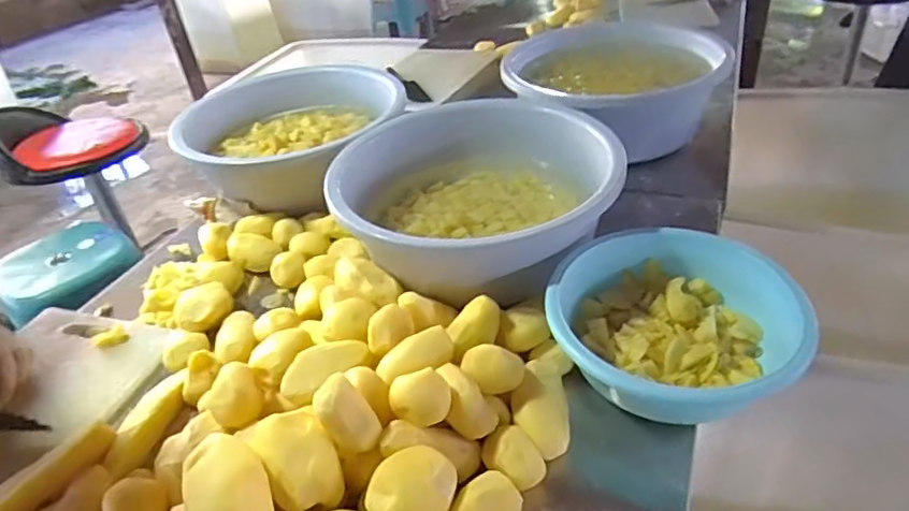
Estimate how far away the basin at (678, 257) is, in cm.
71.0
